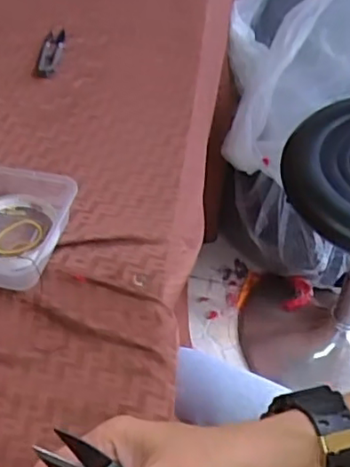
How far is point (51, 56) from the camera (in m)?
0.743
